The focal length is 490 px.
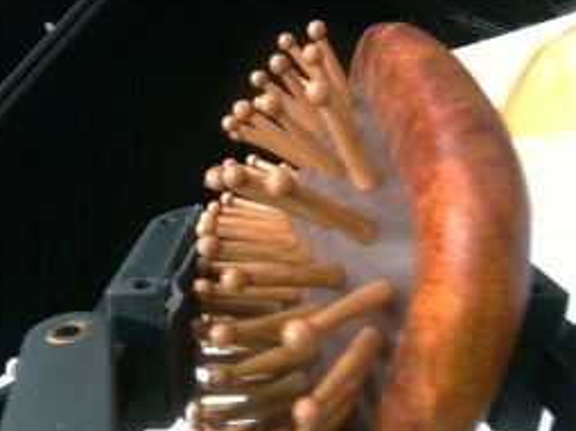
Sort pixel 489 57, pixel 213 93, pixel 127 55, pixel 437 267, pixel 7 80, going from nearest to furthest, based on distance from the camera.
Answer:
1. pixel 437 267
2. pixel 489 57
3. pixel 7 80
4. pixel 127 55
5. pixel 213 93

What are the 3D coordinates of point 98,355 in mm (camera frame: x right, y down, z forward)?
(-26, 19, 65)

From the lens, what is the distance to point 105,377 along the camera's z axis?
0.06m

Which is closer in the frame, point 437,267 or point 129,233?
point 437,267

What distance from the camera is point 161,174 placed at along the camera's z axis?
110.4cm

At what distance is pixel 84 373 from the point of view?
0.06 m

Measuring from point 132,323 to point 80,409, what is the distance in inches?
0.77

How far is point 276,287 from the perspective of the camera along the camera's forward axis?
3.43 inches

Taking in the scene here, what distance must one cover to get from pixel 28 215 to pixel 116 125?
0.856 feet

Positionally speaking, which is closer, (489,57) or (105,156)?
(489,57)

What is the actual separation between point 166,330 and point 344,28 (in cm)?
135.1

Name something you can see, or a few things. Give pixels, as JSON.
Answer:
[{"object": "pegs", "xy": [283, 278]}]

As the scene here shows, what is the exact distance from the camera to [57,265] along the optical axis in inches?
39.76

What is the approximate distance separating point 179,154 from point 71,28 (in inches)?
13.33

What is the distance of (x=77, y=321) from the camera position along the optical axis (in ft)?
0.24

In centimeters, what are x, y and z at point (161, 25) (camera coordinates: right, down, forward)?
(-27.9, -41.8, 107.0)

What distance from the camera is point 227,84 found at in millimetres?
1163

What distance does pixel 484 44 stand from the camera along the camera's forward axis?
0.52 m
